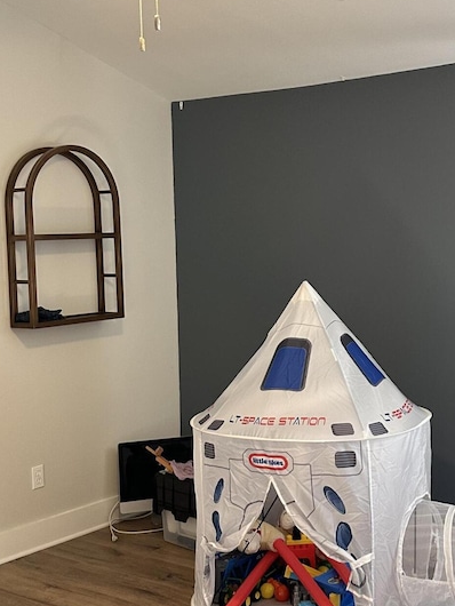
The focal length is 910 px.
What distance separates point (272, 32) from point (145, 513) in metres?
2.47

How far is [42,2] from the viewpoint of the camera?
13.2ft

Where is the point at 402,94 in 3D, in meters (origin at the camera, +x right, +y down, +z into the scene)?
(0.80, -0.95, 4.08)

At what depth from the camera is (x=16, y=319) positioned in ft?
13.6

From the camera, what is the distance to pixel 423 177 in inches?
159

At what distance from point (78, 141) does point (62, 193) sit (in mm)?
283

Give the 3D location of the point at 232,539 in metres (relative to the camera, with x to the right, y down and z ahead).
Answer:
(0.02, 0.87, 3.38)

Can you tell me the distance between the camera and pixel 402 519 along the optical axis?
3265 millimetres

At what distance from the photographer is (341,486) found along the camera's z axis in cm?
319

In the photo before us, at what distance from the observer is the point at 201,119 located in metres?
4.84

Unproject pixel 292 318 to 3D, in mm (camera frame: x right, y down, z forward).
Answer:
(251, 59, 3526)

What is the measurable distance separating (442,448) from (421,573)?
953mm

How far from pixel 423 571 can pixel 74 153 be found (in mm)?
2513

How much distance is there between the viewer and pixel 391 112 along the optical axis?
4129 millimetres

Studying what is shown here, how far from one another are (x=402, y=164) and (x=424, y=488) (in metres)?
1.50

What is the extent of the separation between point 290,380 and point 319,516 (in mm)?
503

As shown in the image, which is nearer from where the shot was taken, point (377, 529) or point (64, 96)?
point (377, 529)

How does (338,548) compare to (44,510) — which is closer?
(338,548)

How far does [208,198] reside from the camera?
486 cm

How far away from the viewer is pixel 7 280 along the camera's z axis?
4.19 metres

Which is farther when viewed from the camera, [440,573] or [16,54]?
[16,54]
